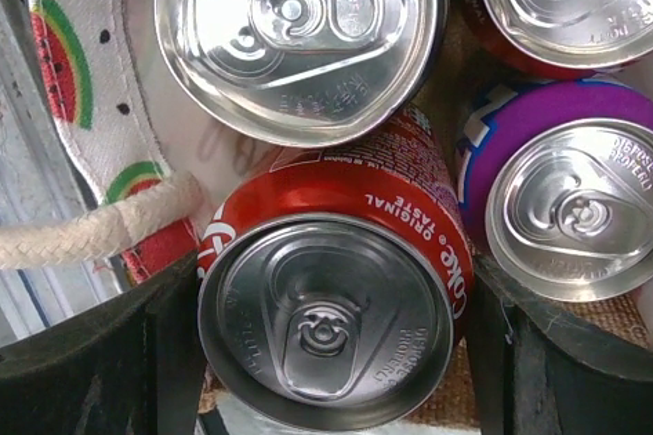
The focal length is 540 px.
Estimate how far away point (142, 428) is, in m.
0.09
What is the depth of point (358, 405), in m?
0.12
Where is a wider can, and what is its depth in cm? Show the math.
Position in the image: (336, 265)
Endpoints: (201, 330), (466, 241)
Apparent span = √((466 - 201)² + (330 - 241)²) = 280 px
Physical span ≈ 5.9 cm
Depth = focal length · physical span / apparent span = 540 · 5.9 / 280 = 11.4 cm
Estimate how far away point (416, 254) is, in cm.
10.3
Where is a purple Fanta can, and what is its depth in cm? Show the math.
Position in the image: (576, 187)
Endpoints: (566, 81), (584, 300)
Apparent span = √((584 - 566)² + (300 - 81)²) = 220 px
Physical span ≈ 6.0 cm
Depth = focal length · physical span / apparent span = 540 · 6.0 / 220 = 14.7 cm
